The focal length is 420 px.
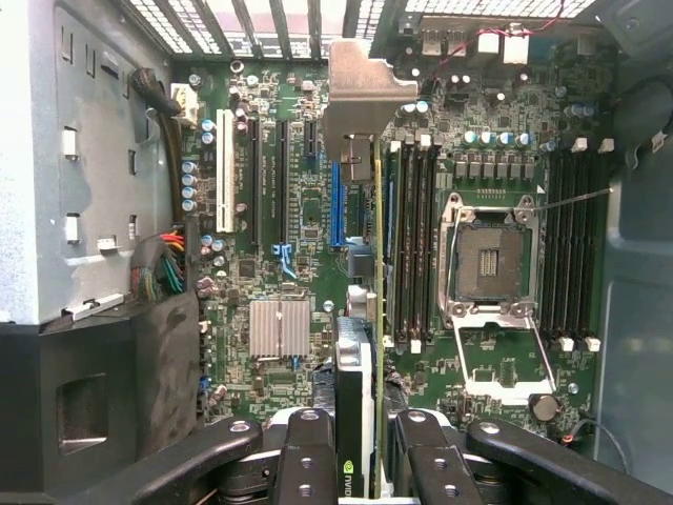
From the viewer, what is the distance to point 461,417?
0.324m

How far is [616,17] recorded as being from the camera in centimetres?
24.7

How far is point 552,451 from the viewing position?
0.090 metres

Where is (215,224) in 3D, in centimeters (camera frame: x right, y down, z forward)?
(-8.9, -2.4, 30.6)

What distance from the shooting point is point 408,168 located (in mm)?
303

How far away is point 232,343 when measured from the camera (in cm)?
31.5

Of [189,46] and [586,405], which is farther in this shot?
[586,405]

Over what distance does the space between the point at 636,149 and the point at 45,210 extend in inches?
14.07

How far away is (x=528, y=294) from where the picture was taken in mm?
317

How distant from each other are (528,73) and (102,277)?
0.316 m

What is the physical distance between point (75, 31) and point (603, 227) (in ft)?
1.178

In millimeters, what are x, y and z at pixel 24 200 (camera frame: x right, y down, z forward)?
(-123, -23, 162)

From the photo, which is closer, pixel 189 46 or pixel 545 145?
pixel 189 46

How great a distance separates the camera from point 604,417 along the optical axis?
31.7 centimetres

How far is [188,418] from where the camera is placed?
27.6 centimetres

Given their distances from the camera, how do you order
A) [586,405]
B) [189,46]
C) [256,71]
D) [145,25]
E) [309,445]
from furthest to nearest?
1. [586,405]
2. [256,71]
3. [189,46]
4. [145,25]
5. [309,445]

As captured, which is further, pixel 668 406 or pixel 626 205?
pixel 626 205

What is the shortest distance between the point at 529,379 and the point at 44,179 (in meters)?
0.340

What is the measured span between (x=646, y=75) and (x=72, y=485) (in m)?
0.405

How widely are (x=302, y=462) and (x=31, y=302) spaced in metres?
0.142

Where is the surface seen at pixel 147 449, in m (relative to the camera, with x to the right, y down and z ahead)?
(-0.099, 0.101, 0.216)

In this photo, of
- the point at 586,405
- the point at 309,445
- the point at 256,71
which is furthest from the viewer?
the point at 586,405

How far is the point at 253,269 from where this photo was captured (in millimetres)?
311
